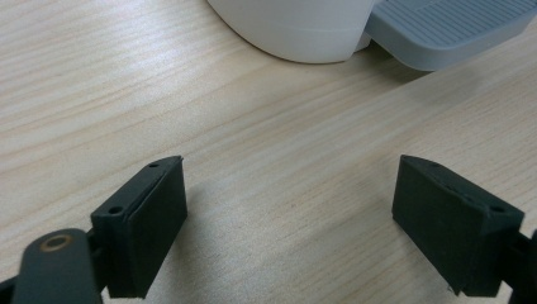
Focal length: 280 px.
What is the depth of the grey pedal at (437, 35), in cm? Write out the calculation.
Real size: about 5.9 cm
Opposite edges: (371, 35), (514, 35)
Apparent size = 514 - 371 = 143 px
Depth = focal length * real size / apparent size = 280 * 5.9 / 143 = 11.6 cm
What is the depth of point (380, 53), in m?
0.151
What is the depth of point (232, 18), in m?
0.146
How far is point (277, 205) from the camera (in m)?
0.108
